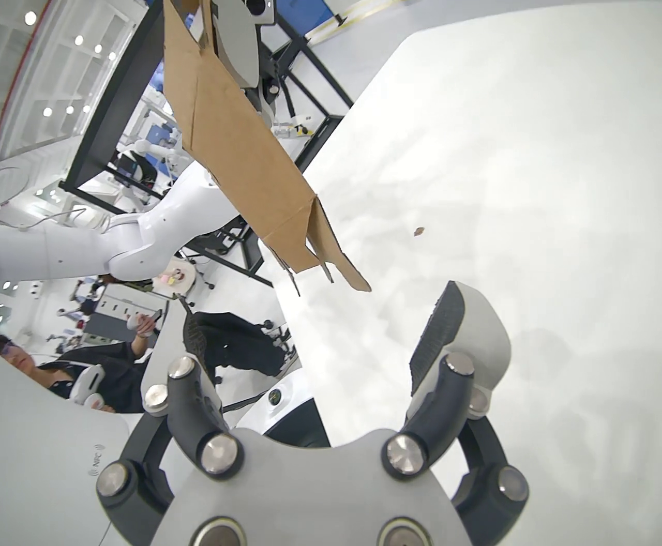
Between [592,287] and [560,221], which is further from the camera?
[560,221]

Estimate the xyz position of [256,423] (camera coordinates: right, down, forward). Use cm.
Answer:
(-18.6, 41.7, 69.3)

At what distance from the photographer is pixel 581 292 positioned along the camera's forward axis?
0.181m

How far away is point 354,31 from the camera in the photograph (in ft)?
6.761

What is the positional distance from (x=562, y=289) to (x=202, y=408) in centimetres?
25.5

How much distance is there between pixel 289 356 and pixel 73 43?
563.0 cm

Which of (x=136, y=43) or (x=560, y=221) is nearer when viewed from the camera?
(x=560, y=221)

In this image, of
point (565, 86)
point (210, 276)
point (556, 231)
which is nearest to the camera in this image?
point (556, 231)

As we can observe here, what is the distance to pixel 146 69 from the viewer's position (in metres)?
0.733

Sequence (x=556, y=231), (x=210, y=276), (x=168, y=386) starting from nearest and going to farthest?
(x=168, y=386), (x=556, y=231), (x=210, y=276)

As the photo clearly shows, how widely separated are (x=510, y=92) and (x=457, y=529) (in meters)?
0.412

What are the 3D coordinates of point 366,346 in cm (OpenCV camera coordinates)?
(4.9, 8.8, 29.9)

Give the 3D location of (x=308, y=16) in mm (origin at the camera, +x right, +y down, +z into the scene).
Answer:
(-168, -2768, 2531)

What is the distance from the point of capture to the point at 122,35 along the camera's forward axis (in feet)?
11.434

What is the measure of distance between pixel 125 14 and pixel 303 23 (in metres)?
2.951

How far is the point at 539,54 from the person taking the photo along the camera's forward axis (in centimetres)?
26.9

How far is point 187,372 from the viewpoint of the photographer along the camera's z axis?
78mm

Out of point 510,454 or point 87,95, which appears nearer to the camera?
point 510,454

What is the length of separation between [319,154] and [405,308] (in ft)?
1.409

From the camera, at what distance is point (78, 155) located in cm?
63.6

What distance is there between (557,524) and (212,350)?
99.9 cm

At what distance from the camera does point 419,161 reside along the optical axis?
1.142ft

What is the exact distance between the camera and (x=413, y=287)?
28.5 centimetres
